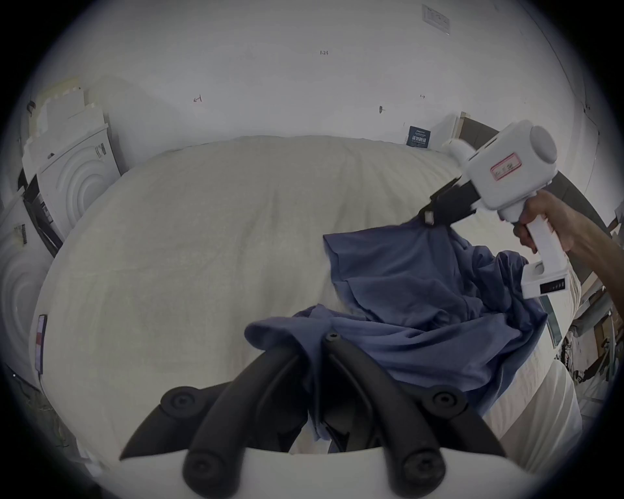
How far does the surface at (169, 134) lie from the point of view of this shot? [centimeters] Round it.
69 cm or so.
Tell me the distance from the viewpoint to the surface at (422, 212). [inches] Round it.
I'd estimate 11 in.
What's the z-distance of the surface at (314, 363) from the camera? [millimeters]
I'd say 80 mm.
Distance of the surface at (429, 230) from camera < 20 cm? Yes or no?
No.
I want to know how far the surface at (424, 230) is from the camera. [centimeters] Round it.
Around 27 cm.
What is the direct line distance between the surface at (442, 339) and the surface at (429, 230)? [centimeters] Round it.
About 19 cm apart.
